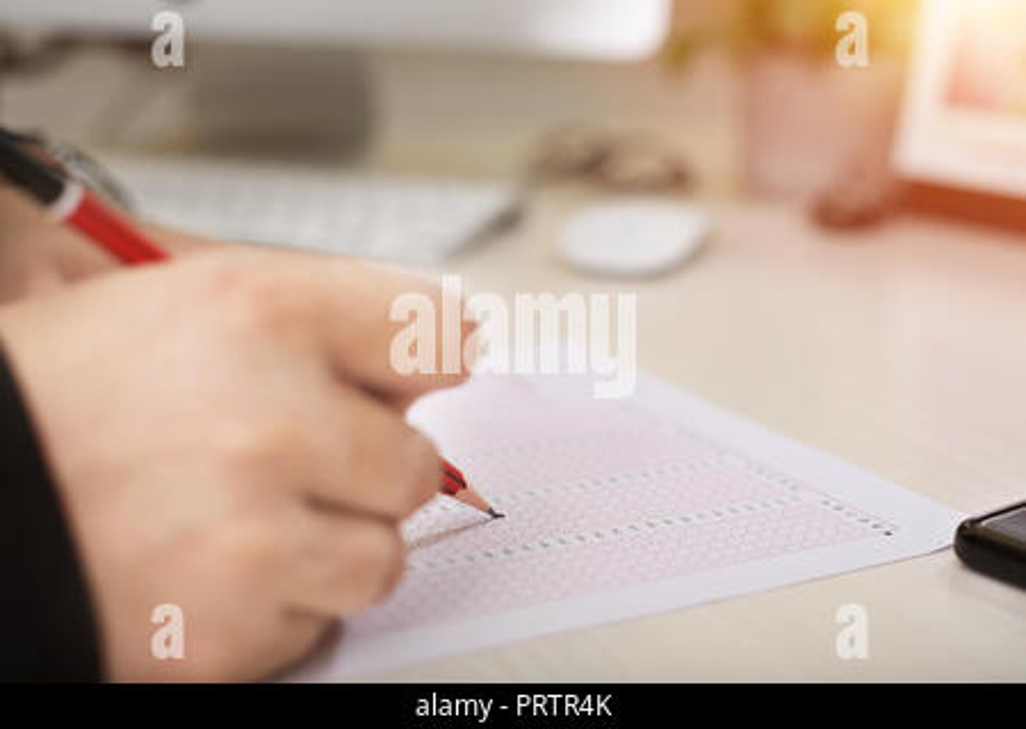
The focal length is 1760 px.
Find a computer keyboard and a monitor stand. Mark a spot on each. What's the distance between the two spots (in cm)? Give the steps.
Computer keyboard: at (318, 208), depth ~ 121.5 cm
Monitor stand: at (281, 103), depth ~ 146.8 cm
Offset across the image ~ 12.4 cm
Depth offset = 146.8 - 121.5 = 25.3 cm
Straight-line distance = sqrt(offset across the image**2 + depth offset**2) = sqrt(12.4**2 + 25.3**2) = 28.2 cm
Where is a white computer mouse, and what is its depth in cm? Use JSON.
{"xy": [632, 235], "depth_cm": 117.6}
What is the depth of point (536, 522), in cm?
81.2
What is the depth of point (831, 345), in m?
1.017
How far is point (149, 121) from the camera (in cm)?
163.5
